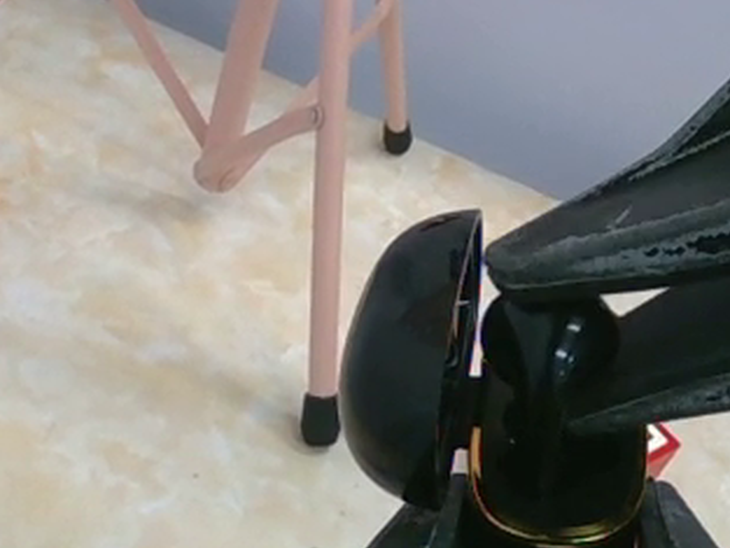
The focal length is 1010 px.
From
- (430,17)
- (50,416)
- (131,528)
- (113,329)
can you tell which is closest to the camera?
(131,528)

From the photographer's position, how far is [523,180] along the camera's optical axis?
0.815 m

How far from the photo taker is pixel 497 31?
758 mm

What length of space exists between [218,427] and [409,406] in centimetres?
39.6

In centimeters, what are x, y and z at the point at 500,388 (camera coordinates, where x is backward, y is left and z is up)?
(-12.0, -1.6, -1.4)

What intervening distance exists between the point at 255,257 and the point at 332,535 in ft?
0.635

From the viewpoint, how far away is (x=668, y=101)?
750 millimetres

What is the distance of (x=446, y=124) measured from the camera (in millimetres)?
810

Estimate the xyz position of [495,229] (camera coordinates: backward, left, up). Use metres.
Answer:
(-0.701, -0.092, 0.030)

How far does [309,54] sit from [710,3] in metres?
0.296

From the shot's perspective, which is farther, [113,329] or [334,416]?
[113,329]

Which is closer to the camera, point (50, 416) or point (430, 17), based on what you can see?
point (50, 416)

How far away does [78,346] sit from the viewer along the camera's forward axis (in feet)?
1.694

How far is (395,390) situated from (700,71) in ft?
2.233

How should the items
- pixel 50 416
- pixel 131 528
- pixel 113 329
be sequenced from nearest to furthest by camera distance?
1. pixel 131 528
2. pixel 50 416
3. pixel 113 329

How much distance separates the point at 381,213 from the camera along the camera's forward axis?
675 mm

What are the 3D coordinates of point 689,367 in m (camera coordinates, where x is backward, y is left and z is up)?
(-0.112, -0.037, -0.011)

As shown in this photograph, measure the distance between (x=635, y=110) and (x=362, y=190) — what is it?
0.230 meters

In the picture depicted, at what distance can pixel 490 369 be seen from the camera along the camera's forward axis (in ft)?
0.401

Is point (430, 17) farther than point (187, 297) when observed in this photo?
Yes

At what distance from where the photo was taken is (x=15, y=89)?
66.1 cm

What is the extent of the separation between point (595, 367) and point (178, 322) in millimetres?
447

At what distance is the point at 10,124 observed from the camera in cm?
63.4
